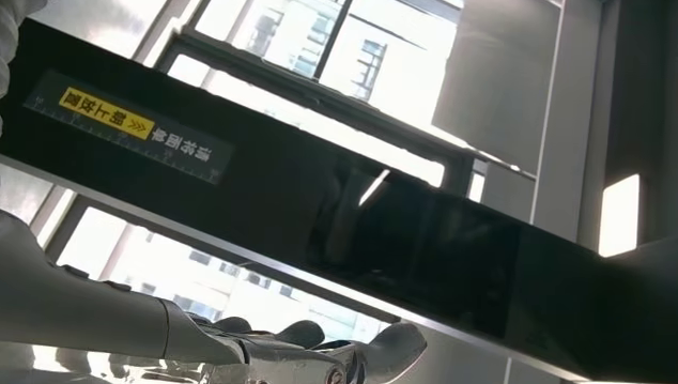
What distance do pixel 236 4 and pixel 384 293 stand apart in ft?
10.210

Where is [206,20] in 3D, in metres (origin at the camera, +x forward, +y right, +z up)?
(3.040, -0.876, 1.129)

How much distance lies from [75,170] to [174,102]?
11.3 centimetres

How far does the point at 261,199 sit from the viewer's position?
1.464 feet

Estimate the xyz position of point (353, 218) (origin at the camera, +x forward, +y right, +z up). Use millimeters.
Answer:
(470, 14, -28)

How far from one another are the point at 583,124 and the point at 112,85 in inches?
151.14

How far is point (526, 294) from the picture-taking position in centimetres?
50.5

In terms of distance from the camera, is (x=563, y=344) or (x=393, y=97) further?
(x=393, y=97)

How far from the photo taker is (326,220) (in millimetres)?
460

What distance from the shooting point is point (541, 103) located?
3.612 m

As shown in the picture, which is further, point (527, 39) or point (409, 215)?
point (527, 39)

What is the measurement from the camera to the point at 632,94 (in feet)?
11.554

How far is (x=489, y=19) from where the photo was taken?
3.716 m

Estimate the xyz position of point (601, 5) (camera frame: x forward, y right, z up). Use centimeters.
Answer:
(405.4, 218.1, 154.8)

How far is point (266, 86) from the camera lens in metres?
2.958

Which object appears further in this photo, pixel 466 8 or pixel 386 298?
pixel 466 8

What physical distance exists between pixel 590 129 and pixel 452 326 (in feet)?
12.064

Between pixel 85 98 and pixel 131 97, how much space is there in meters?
0.042

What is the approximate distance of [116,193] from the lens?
40.9 centimetres

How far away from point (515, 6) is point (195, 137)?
3985mm

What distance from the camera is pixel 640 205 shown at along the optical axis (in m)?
2.201
